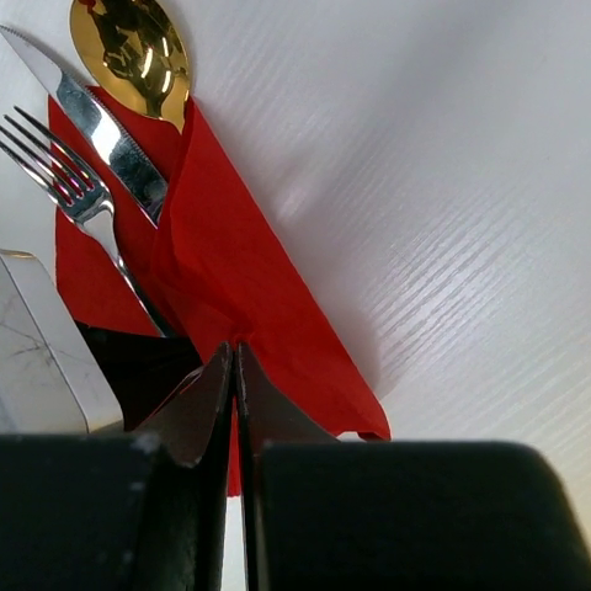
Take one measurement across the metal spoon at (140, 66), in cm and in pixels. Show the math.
Actual span: about 3.9 cm
Edge pixels: (86, 66), (187, 66)
Apparent span = 187 - 86 = 101 px
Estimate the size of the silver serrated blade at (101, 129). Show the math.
Actual span: about 9.1 cm
Edge pixels: (29, 39), (161, 204)
Apparent span = sqrt((161 - 29)^2 + (204 - 39)^2) = 211 px
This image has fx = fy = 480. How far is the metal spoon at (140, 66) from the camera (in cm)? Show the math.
Distance from the camera = focal length * actual span / apparent span = 480 * 3.9 / 101 = 18.5 cm
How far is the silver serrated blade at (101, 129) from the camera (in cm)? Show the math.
Distance from the camera = focal length * actual span / apparent span = 480 * 9.1 / 211 = 20.7 cm
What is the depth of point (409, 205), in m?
0.20
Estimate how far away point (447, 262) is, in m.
0.20
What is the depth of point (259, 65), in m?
0.19
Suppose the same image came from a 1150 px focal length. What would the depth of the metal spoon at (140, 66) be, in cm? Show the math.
Distance from the camera = focal length * actual span / apparent span = 1150 * 3.9 / 101 = 44.4 cm
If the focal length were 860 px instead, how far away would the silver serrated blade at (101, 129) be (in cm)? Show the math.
Distance from the camera = focal length * actual span / apparent span = 860 * 9.1 / 211 = 37.1 cm
